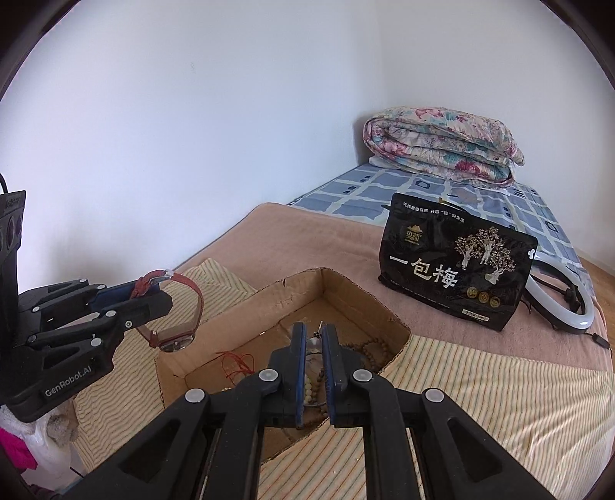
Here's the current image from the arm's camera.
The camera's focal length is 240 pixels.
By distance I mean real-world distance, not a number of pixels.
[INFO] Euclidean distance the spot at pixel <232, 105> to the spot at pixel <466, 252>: 0.579 m.
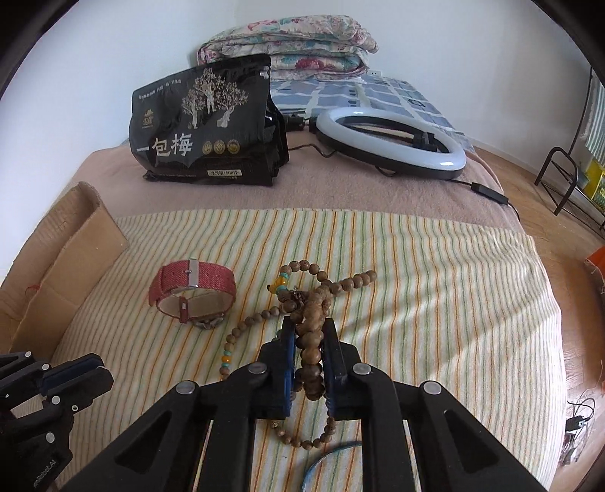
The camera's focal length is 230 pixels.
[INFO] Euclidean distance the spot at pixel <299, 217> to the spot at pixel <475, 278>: 0.177 m.
